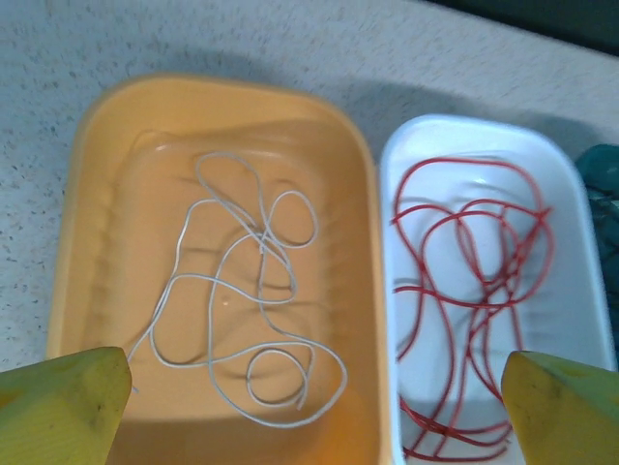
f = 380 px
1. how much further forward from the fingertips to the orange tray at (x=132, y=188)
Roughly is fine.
To be level with the orange tray at (x=132, y=188), the gripper must still advance 0.16 meters.
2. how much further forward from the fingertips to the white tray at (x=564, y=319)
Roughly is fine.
To be level with the white tray at (x=564, y=319), the gripper must still advance 0.15 meters.
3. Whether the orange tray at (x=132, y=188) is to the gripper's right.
nope
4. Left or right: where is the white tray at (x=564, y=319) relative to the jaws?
The lateral correction needed for the white tray at (x=564, y=319) is to the right.
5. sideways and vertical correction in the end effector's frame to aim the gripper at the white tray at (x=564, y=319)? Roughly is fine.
Aligning the claw with the white tray at (x=564, y=319) in gripper coordinates takes 0.18 meters right and 0.11 meters down.
